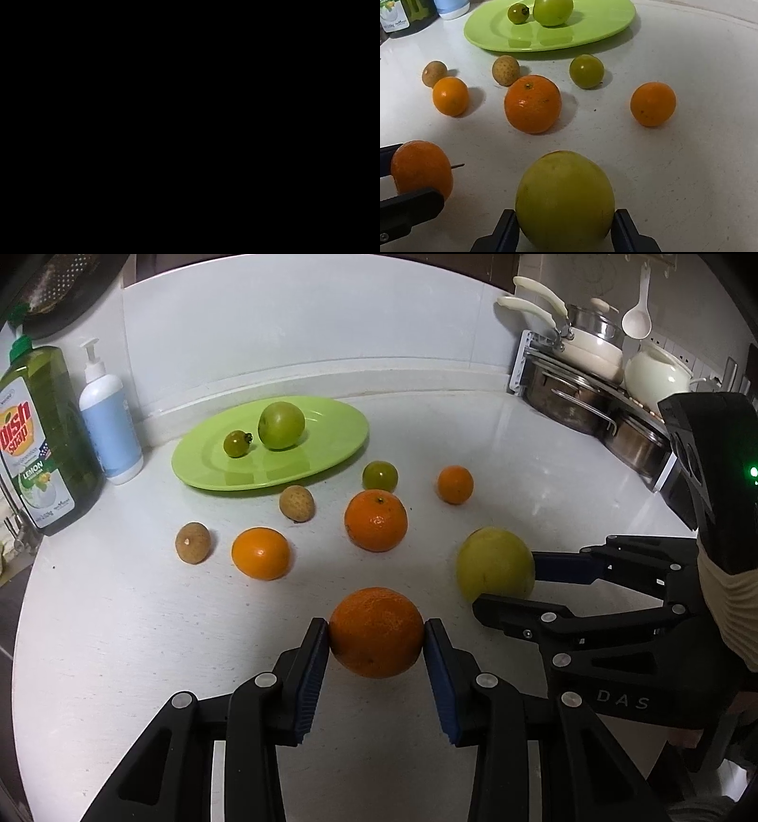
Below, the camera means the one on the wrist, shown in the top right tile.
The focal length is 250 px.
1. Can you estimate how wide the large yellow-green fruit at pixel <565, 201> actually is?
Best guess: 4.8 centimeters.
